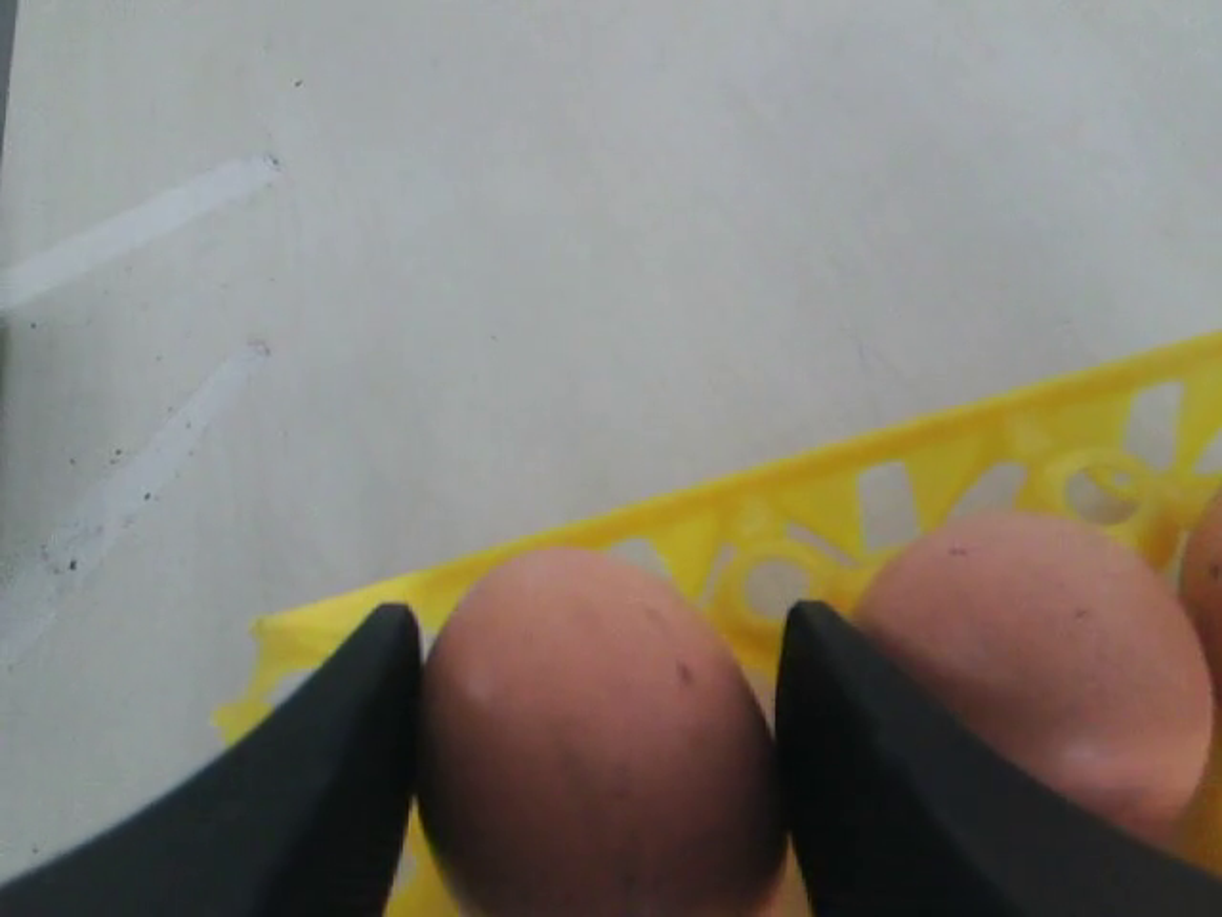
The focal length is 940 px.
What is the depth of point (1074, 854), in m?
0.07
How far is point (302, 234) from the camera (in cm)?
28.5
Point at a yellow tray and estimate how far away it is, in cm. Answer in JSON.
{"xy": [804, 514], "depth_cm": 19.0}
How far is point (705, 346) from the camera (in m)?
0.22
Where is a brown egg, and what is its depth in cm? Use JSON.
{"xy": [600, 768], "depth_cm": 9.1}
